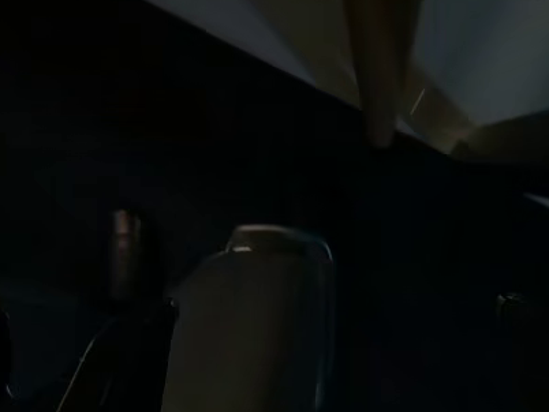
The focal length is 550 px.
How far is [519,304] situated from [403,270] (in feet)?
1.68

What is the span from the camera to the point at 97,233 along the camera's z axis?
2.166 feet

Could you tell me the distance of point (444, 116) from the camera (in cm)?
59.4

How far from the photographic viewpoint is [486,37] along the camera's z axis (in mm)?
589

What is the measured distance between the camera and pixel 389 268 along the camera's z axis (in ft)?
1.99

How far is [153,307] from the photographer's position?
10.7 centimetres

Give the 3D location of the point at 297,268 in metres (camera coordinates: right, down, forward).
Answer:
(0.010, 0.027, 0.243)

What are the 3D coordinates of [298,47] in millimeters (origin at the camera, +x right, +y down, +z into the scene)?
(26, -173, 610)

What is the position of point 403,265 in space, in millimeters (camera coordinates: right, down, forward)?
(143, 66, 605)

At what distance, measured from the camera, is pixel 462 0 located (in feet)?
1.92

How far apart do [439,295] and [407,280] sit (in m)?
0.04

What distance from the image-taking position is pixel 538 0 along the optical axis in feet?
1.91

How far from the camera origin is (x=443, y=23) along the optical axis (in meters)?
0.59

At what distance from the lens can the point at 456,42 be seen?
589mm
